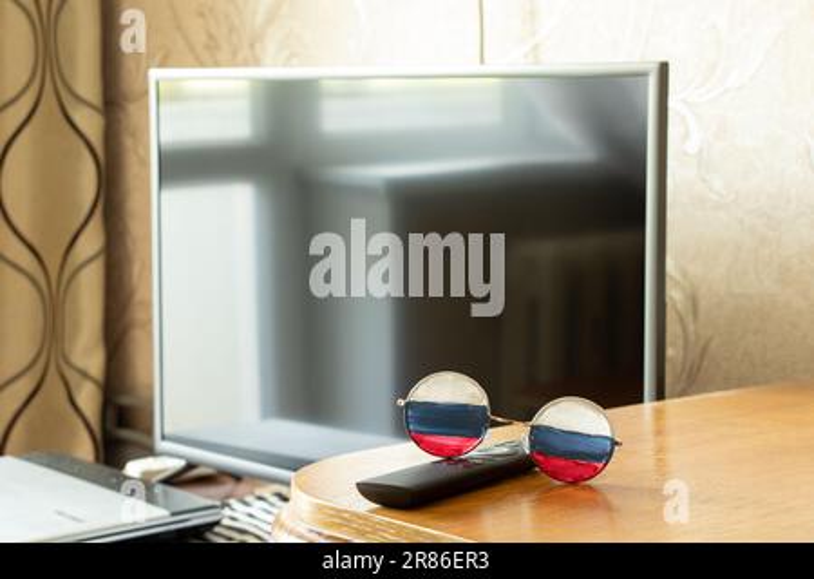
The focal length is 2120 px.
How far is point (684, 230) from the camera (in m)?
1.99
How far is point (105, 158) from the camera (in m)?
2.72
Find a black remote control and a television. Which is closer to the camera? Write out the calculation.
Black remote control: pixel (445, 476), depth ≈ 131.1 cm
Television: pixel (397, 248), depth ≈ 199.2 cm
Depths: 131.1 < 199.2
Closer: black remote control
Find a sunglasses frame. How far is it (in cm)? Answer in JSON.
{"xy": [505, 420], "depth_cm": 144.5}
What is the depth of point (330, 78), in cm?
207.2
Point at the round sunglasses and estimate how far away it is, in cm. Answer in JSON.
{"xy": [545, 436], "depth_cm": 133.5}
